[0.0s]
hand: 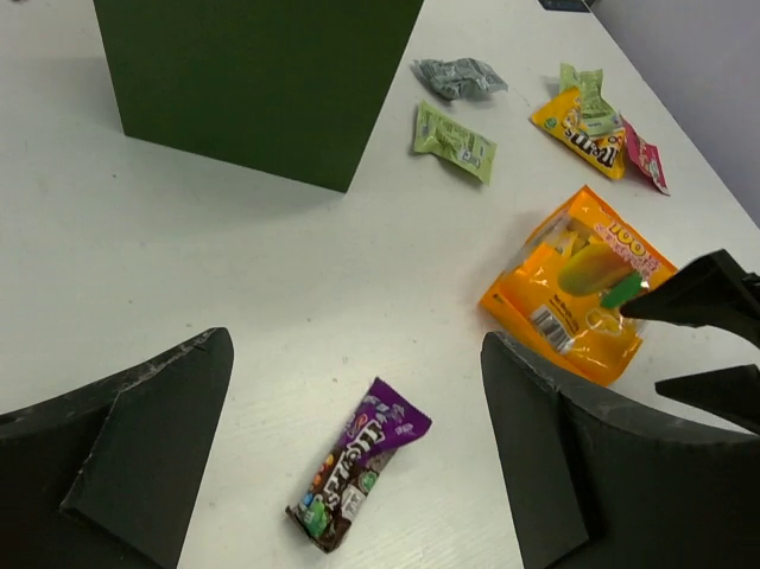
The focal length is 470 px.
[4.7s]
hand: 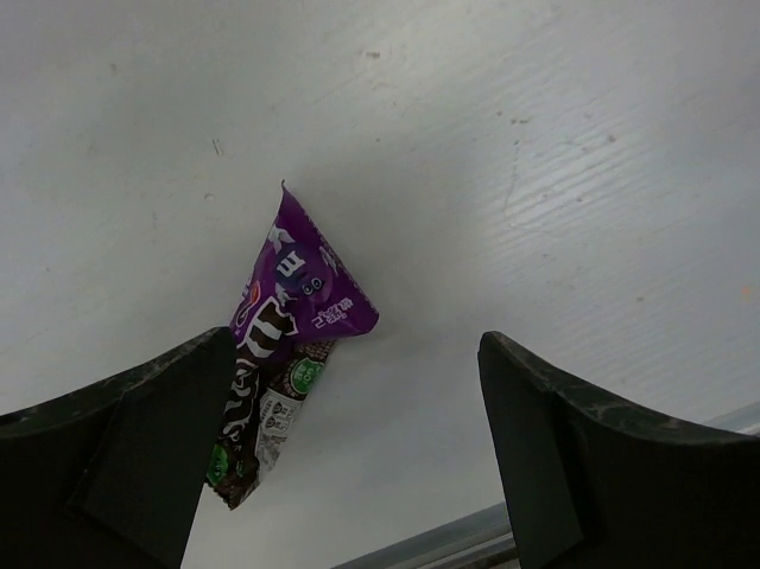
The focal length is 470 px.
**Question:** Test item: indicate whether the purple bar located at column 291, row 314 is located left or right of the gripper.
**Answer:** left

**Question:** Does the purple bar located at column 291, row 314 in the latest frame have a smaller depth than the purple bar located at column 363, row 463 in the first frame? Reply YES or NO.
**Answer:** YES

